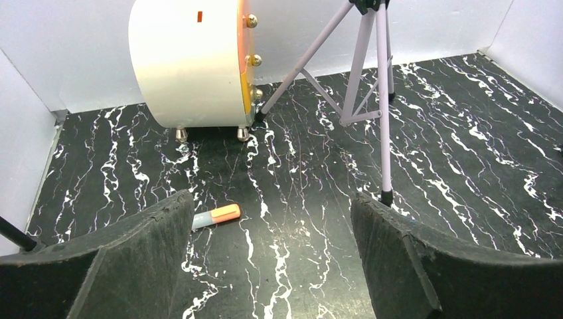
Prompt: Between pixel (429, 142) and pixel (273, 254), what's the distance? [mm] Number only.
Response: 396

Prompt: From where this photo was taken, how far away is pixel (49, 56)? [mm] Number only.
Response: 572

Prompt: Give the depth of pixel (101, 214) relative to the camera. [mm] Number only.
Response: 478

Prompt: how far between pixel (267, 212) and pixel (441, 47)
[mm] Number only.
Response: 702

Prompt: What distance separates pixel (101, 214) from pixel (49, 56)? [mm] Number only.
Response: 354

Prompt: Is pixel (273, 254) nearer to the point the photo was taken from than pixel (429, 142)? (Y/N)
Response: Y

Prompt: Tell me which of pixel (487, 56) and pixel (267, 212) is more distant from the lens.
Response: pixel (487, 56)

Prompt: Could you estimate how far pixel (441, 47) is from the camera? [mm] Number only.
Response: 798

